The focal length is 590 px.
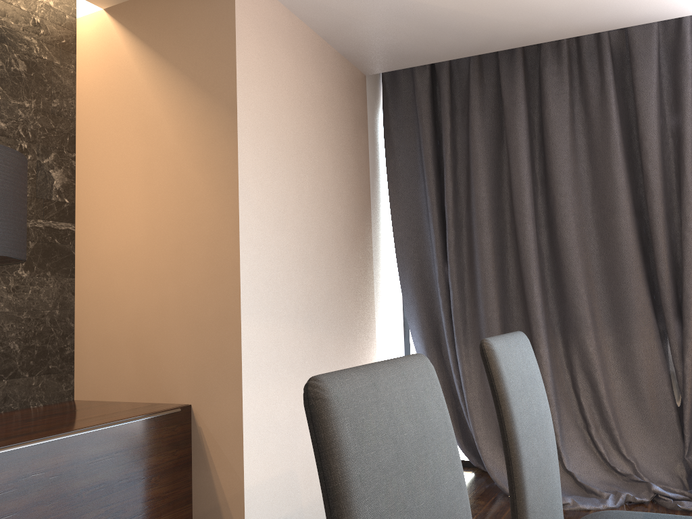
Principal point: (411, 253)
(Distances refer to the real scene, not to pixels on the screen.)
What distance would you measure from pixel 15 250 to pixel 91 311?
808mm

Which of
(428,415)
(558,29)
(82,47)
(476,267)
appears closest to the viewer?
(428,415)

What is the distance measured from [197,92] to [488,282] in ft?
6.23

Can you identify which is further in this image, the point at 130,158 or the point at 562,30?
the point at 562,30

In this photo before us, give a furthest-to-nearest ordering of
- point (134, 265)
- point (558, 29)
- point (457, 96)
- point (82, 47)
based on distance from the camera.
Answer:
point (457, 96) → point (558, 29) → point (82, 47) → point (134, 265)

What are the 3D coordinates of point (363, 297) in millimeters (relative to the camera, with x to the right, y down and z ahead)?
(-277, 253, 3462)

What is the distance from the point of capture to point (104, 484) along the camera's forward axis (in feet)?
6.70

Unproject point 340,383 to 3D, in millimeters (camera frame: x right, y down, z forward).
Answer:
(-91, 165, 756)

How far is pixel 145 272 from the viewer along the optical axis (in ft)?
8.45

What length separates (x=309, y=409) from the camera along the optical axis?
71cm

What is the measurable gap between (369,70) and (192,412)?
2.25 metres

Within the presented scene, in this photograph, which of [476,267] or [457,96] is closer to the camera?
[476,267]

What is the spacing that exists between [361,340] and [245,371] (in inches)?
43.7

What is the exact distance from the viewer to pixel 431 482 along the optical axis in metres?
0.87

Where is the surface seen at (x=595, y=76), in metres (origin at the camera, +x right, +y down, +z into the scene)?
(1.09, -1.05, 3.51)

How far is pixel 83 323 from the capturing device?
2.72m

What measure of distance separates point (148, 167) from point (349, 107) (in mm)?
1253

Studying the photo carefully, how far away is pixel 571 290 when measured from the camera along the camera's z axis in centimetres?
344

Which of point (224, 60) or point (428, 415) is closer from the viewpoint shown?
point (428, 415)

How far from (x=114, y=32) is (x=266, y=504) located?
2.22 metres

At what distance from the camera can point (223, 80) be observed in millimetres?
2461

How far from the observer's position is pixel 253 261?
2.45 m

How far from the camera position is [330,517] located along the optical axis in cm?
68
